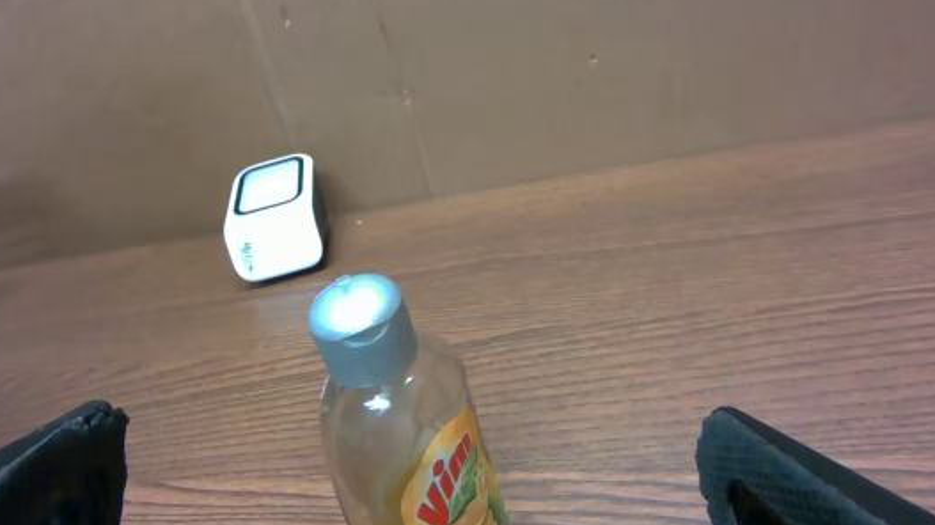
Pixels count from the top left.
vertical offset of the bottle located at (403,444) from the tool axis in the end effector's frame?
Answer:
down: 7.1 centimeters
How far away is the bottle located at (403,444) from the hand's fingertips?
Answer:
roughly 9.8 centimeters
